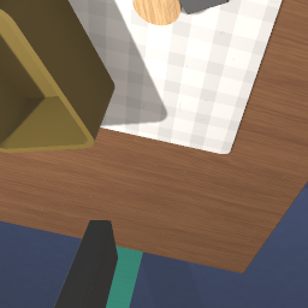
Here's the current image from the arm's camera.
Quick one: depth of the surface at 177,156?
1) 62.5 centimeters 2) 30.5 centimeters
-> 1
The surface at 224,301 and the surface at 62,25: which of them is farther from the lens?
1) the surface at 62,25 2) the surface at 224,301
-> 2
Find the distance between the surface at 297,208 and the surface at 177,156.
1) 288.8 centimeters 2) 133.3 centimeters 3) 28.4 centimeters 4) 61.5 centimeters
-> 2
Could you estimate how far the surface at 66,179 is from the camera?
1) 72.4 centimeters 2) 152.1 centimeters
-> 1
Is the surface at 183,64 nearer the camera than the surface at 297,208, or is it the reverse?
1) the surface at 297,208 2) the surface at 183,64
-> 2
